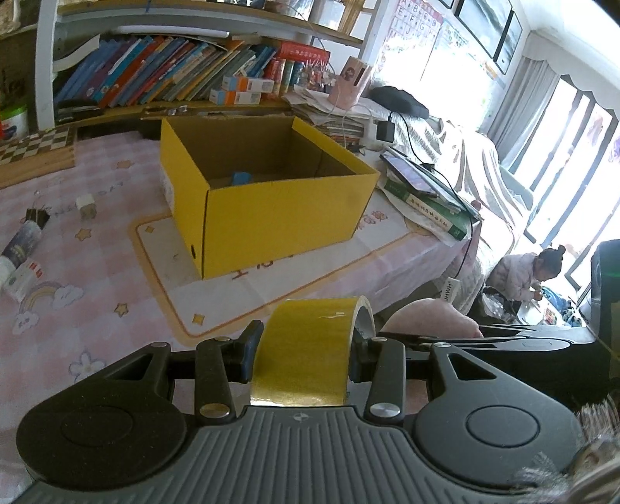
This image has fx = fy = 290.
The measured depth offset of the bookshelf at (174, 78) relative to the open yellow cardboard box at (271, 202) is 32 cm.
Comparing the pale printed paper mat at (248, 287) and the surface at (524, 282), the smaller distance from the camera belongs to the pale printed paper mat at (248, 287).
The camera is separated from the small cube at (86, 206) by 32 cm.
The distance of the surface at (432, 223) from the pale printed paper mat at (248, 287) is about 42 cm.
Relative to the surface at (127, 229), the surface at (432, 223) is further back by 22 cm.
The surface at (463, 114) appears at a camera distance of 210 cm.
